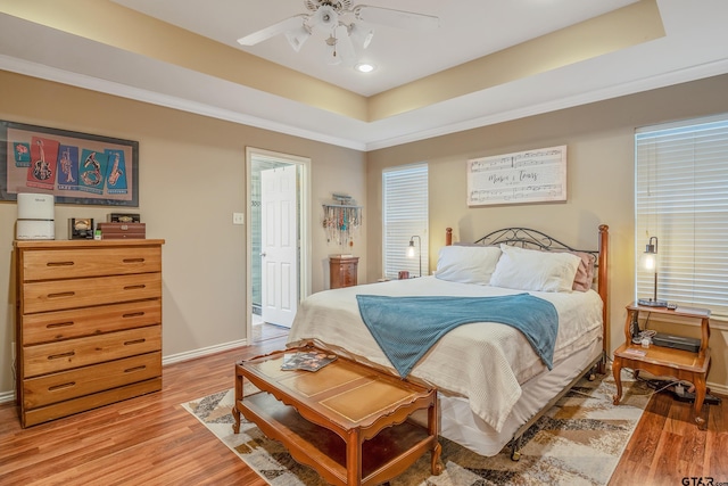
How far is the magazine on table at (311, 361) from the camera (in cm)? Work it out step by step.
Opposite edges: (283, 358), (335, 360)
Physical size ≈ 32.2 cm
Size in pixels = √((335 - 283)² + (360 - 358)²) = 52 px
Focal length ≈ 380 px
Depth = focal length · physical size / size in pixels = 380 · 32.2 / 52 = 235.3 cm
